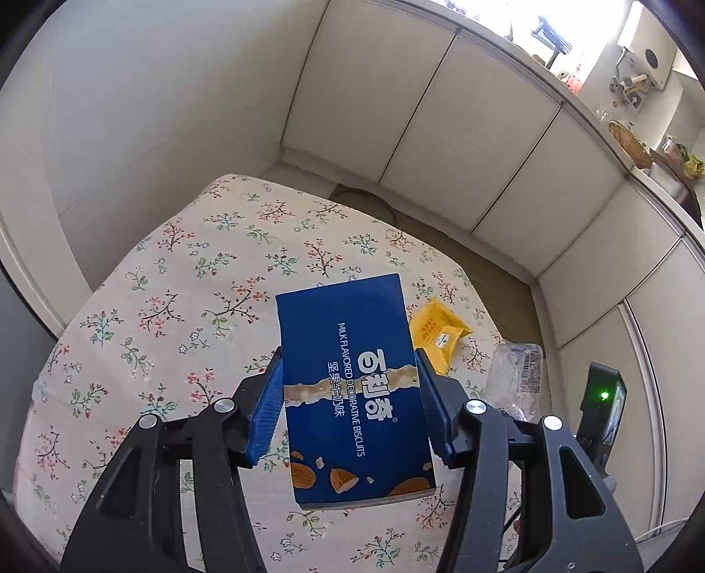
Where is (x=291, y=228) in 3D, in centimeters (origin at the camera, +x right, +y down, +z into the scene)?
(-8.5, -8.4, 36.4)

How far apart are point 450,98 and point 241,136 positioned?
630 millimetres

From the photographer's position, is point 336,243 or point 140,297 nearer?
point 140,297

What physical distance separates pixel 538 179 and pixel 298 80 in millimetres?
893

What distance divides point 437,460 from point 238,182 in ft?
1.610

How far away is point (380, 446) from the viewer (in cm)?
8.5

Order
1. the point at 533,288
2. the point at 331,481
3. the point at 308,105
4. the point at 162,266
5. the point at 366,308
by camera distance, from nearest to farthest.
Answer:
the point at 331,481, the point at 366,308, the point at 162,266, the point at 308,105, the point at 533,288

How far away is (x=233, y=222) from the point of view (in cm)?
34.2

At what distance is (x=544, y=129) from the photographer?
603mm

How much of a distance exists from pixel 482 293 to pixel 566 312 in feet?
1.169

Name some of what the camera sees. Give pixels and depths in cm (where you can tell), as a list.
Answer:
- floral tablecloth (176, 309): 24.6 cm
- clear bottle (516, 375)
- blue biscuit box (353, 375): 9.8 cm
- yellow wrapper (436, 331): 33.9 cm

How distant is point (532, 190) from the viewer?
2.527 feet

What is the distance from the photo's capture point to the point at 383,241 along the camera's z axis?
1.359 ft

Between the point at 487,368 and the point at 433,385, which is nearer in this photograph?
the point at 433,385

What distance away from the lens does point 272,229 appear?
35.3cm

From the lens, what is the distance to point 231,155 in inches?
24.63

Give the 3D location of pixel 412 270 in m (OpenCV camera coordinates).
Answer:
(0.090, -0.027, 0.401)

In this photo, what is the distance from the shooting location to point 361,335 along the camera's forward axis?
0.105m
